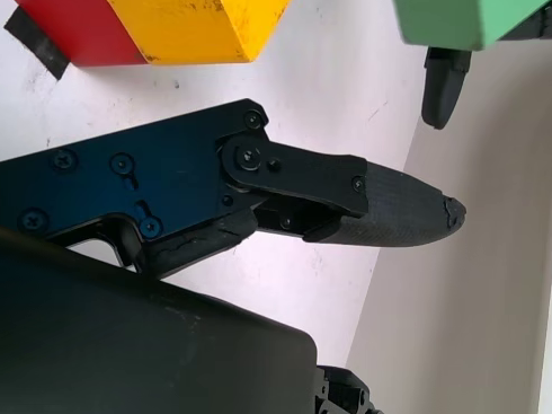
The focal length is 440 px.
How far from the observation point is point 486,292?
2.706ft

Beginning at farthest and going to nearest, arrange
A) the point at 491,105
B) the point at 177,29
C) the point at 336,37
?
the point at 491,105, the point at 336,37, the point at 177,29

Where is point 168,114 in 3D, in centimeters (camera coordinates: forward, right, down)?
(26.5, -6.4, -5.4)

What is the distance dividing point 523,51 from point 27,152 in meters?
1.182

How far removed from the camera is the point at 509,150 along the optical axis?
0.959 meters

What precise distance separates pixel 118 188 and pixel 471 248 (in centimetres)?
90.8

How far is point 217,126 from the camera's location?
9.1 centimetres

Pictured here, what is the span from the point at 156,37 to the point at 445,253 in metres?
0.837

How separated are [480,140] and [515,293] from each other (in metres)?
0.366

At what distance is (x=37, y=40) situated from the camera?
0.192 m

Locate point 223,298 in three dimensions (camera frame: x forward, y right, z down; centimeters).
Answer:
(34.3, -4.1, 7.1)

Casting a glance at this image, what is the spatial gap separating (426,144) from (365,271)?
496 millimetres

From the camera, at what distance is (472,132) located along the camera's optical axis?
1016mm

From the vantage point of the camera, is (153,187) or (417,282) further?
(417,282)

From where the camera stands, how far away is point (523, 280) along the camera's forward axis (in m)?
0.811

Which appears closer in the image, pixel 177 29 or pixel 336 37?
pixel 177 29

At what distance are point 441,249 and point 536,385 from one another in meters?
0.385

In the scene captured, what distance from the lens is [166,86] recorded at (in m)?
0.261

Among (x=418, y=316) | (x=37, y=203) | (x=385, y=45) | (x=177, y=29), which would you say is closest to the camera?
(x=37, y=203)

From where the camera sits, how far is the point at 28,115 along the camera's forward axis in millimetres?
192

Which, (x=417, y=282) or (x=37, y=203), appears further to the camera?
(x=417, y=282)

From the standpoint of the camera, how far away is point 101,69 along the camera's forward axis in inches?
8.72

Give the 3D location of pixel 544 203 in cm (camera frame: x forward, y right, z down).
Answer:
(87.2, 53.4, -0.7)
